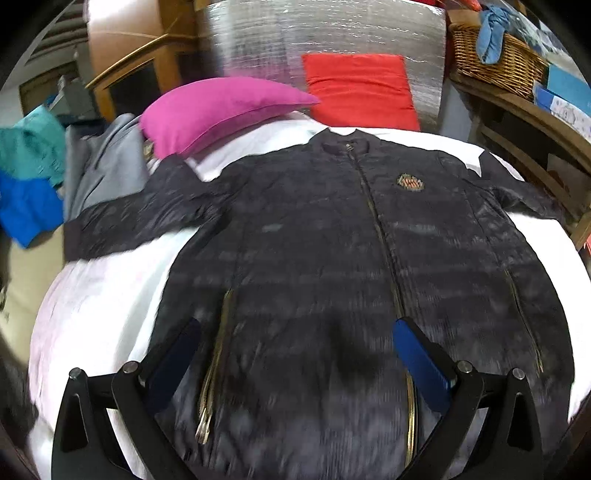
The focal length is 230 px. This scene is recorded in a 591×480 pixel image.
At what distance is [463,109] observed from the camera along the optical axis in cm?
71.7

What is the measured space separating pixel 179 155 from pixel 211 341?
1.094 feet

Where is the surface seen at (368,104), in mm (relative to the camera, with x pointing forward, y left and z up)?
(620, -247, 498)

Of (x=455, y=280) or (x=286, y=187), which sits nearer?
(x=455, y=280)

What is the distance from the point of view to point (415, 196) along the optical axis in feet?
1.00

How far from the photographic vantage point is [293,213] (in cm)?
30.2

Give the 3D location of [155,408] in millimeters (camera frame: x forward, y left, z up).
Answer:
(57, 51, -57)

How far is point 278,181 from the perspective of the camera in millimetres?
361

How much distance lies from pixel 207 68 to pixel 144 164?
612 millimetres

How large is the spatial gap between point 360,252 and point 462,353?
15.0 centimetres

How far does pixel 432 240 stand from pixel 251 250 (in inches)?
8.53

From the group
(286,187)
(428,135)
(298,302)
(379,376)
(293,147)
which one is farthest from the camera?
(428,135)

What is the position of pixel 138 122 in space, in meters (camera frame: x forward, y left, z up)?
(0.453, 0.444, 0.369)

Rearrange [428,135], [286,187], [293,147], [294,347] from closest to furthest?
1. [294,347]
2. [286,187]
3. [293,147]
4. [428,135]

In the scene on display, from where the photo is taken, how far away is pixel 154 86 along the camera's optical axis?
0.55 metres

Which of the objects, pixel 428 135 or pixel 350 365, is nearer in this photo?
pixel 350 365

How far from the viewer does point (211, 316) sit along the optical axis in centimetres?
20.8

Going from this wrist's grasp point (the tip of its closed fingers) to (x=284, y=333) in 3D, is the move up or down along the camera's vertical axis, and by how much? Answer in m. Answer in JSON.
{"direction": "down", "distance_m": 0.035}

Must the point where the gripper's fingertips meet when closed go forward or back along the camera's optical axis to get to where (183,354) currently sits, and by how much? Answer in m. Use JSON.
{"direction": "back", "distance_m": 0.044}

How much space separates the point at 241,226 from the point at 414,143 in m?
0.52

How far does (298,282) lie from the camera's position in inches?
8.83

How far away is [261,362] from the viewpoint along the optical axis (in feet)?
0.57

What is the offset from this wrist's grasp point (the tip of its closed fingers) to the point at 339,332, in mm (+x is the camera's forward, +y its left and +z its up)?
(51, -37, -32)

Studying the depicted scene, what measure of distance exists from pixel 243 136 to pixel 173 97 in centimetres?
20.3

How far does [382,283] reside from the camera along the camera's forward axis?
0.21 metres

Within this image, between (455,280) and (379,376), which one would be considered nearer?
(379,376)

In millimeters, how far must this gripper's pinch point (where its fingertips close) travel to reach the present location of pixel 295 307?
77
